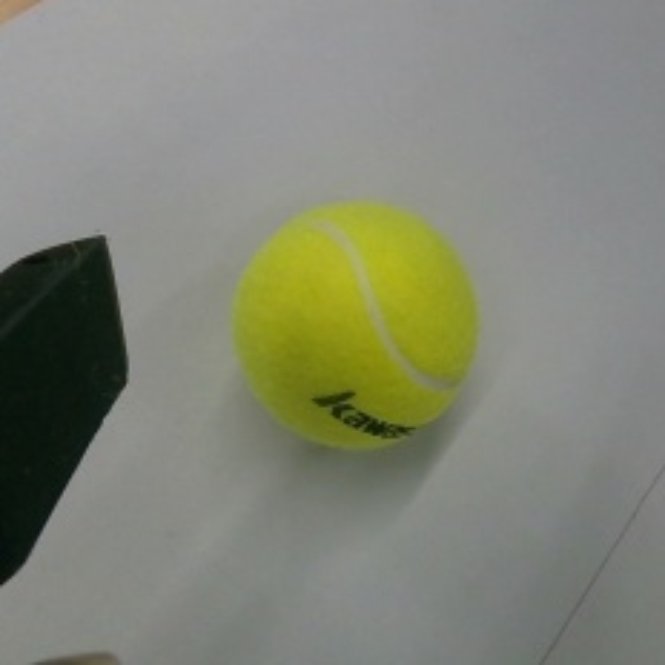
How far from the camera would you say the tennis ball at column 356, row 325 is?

14.1 centimeters

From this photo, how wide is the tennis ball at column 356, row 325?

6.1 centimeters

